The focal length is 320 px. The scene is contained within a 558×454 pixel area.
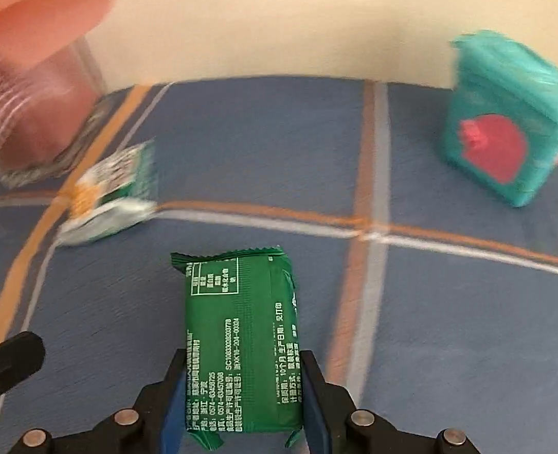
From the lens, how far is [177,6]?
0.700 feet

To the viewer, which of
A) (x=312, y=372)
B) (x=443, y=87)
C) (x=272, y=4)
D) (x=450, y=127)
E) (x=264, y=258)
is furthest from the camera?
(x=443, y=87)

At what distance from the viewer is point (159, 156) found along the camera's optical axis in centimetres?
20.6

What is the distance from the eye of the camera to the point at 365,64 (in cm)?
23.3

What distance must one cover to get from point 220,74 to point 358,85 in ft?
0.40

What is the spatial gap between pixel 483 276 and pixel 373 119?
0.413ft

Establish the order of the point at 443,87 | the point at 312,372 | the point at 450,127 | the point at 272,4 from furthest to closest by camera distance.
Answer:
the point at 443,87 > the point at 272,4 > the point at 450,127 > the point at 312,372

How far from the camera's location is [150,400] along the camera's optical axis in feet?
0.25

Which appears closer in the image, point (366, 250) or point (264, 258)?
point (264, 258)

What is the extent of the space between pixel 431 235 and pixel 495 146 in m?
0.07

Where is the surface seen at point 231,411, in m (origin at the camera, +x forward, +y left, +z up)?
(0.092, 0.015, -0.061)

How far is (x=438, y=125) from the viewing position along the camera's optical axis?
20.0cm

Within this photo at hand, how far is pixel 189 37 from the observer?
238 mm

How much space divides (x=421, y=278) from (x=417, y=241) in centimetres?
2.0

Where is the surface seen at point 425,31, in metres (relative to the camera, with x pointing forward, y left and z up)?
(0.196, -0.119, 0.158)

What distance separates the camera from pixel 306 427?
87 mm

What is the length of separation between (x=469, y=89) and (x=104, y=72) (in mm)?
320

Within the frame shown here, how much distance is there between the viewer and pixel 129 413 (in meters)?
0.07

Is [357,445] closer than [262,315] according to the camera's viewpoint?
Yes

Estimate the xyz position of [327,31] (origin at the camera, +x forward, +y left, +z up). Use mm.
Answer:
(219, -43, 158)

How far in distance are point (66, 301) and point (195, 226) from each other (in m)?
0.09

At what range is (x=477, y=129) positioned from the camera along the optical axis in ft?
0.50

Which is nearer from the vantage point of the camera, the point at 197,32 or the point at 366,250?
the point at 366,250
